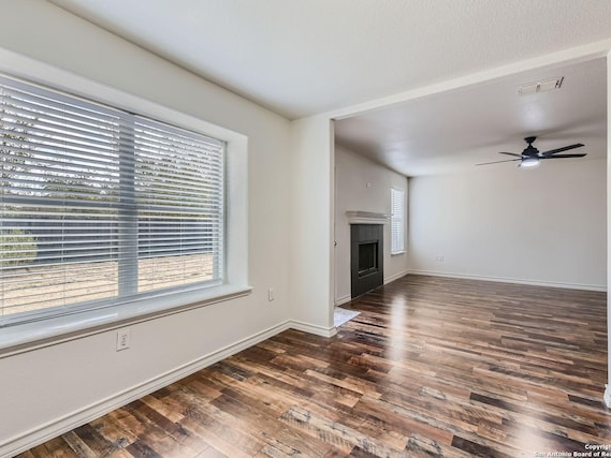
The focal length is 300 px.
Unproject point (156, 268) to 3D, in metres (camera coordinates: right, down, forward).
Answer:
(-1.22, 0.32, 2.38)

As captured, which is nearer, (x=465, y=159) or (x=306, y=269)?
(x=306, y=269)

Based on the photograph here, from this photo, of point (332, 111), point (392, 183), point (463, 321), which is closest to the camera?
point (332, 111)

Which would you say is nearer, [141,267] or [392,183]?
[141,267]

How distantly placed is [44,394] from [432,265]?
23.5ft

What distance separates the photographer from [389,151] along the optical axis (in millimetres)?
4939

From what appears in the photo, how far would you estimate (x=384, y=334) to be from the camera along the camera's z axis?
3.33 meters

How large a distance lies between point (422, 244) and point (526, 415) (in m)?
5.63

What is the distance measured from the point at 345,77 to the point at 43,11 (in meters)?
1.99

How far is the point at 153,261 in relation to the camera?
7.71 ft

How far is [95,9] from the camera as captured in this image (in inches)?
65.2

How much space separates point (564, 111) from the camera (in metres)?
3.30

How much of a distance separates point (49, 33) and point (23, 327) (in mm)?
1657

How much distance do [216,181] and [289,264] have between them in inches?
48.5

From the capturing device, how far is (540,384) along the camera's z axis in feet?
7.63

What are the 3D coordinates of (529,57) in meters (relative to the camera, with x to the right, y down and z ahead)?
(1.62, -1.24, 2.26)

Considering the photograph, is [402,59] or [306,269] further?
[306,269]

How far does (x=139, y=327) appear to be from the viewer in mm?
2024

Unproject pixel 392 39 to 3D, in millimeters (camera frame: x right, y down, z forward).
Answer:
(561, -1238, 1990)

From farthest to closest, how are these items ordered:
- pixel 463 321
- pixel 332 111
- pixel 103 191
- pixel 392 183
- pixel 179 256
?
pixel 392 183, pixel 463 321, pixel 332 111, pixel 179 256, pixel 103 191

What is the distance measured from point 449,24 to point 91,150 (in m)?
2.41

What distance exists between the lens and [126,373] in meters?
1.95

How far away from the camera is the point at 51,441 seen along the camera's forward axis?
1.58 metres
